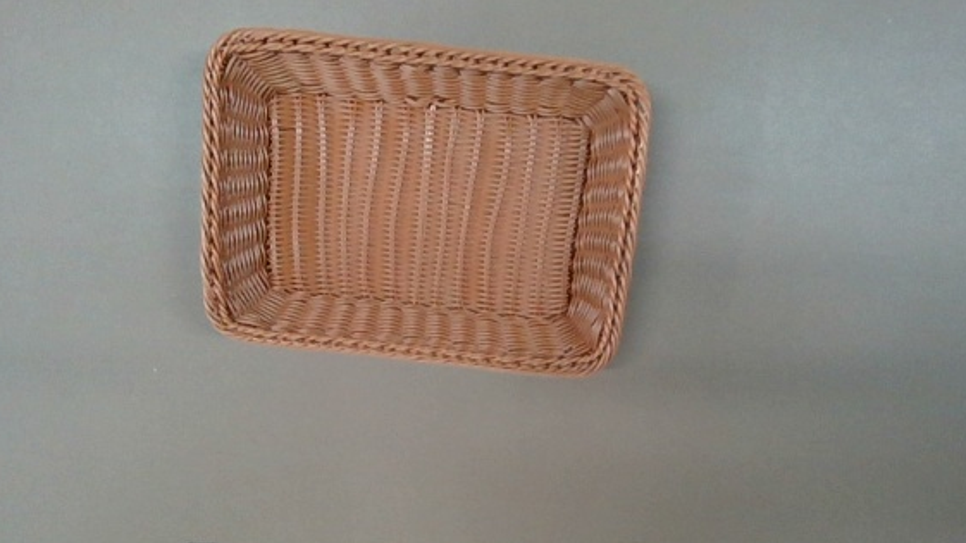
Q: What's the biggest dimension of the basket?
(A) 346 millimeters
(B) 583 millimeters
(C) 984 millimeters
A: (A)
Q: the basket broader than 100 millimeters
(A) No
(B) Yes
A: (B)
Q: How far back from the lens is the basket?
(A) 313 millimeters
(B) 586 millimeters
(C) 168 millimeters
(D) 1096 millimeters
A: (B)
